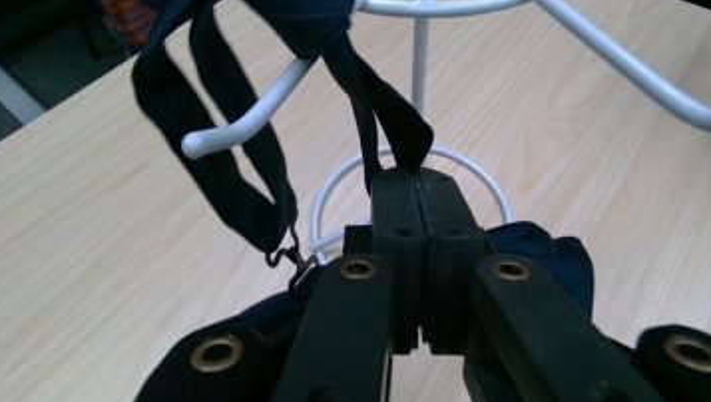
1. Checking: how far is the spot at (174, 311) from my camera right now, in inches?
10.8 in
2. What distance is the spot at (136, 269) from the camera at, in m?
0.293 m
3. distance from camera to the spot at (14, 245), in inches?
12.2 in
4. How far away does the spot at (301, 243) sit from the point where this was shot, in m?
0.293 m
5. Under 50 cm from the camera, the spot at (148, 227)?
yes
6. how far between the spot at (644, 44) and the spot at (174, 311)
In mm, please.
453 mm
